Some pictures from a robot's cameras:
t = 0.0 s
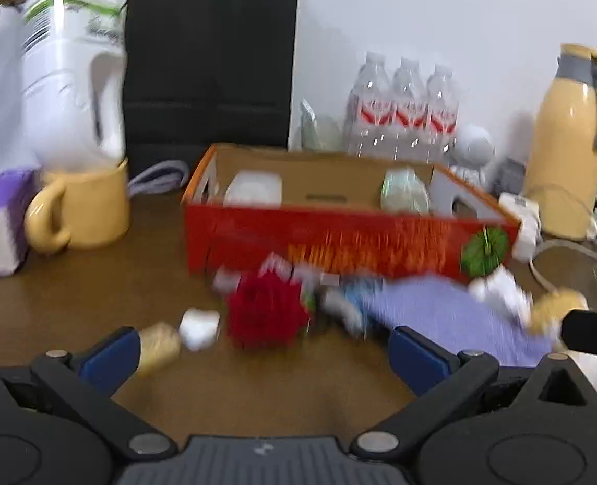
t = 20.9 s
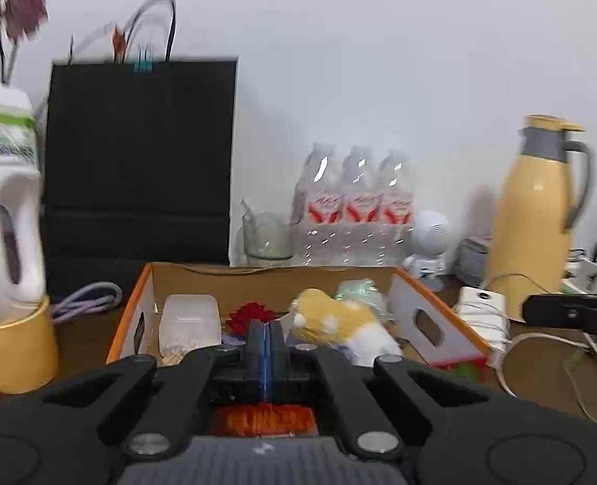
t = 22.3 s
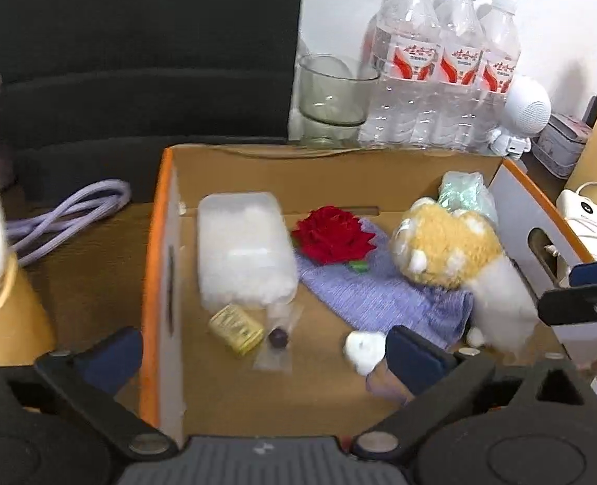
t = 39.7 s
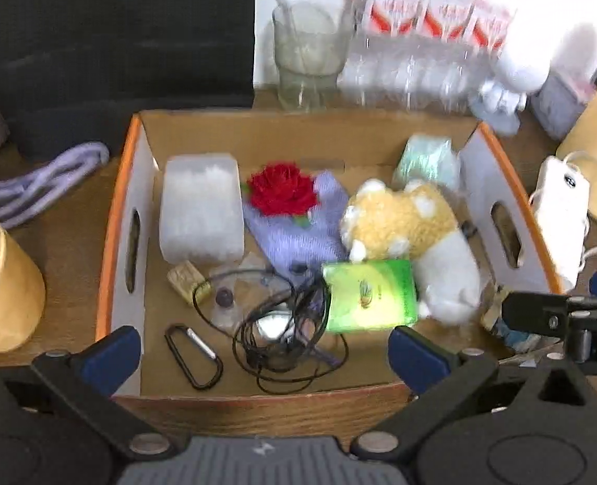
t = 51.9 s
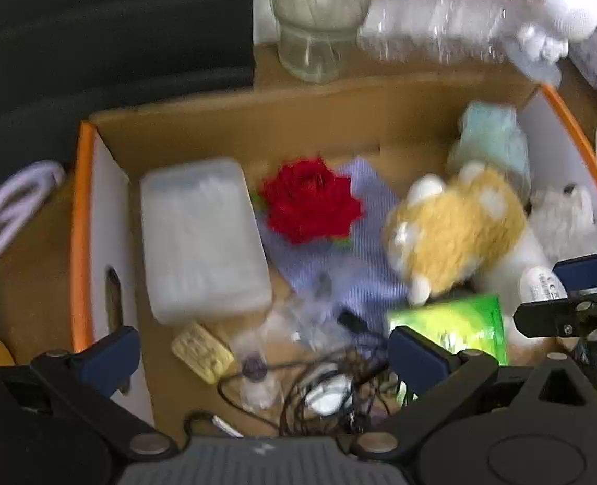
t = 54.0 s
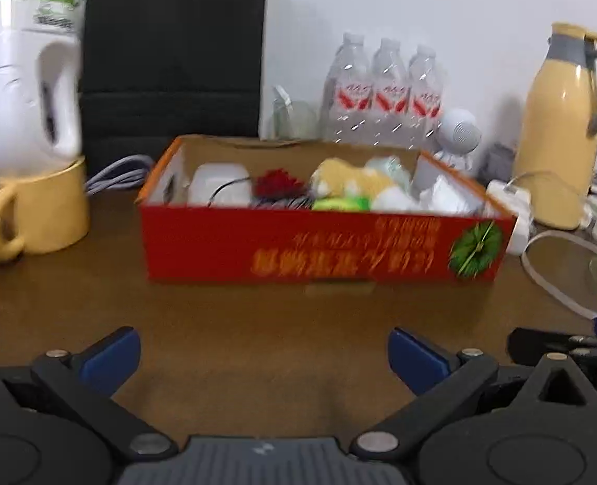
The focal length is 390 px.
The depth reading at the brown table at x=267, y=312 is 284 mm.
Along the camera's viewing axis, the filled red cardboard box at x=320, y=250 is 300 mm out.
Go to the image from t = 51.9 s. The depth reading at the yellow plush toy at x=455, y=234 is 183 mm.
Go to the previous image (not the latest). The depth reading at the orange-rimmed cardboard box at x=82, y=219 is 163 mm.
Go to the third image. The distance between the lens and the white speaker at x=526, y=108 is 414 mm.
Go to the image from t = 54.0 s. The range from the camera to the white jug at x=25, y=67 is 248 mm.
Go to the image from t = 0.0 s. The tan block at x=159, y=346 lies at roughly 234 mm from the camera.
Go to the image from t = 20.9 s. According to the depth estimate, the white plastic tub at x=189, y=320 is 383 mm from the camera.
